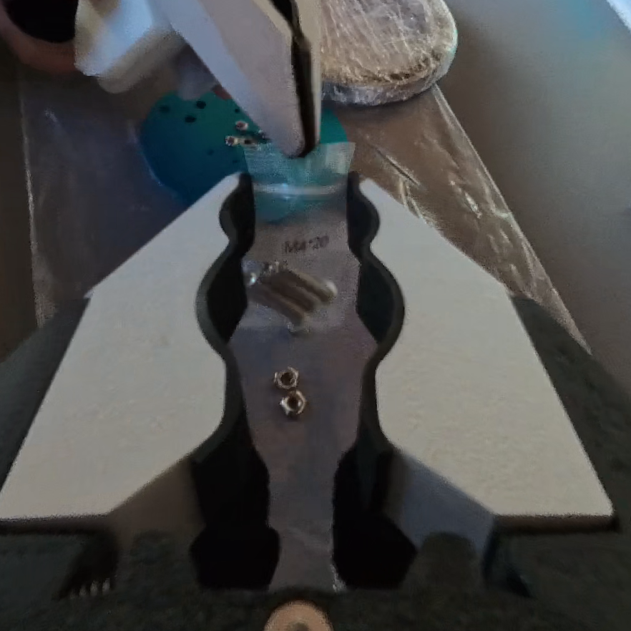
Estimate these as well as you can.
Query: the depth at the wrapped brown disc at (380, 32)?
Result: about 246 millimetres
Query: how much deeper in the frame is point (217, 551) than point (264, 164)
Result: about 28 millimetres
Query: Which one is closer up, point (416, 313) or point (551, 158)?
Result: point (416, 313)
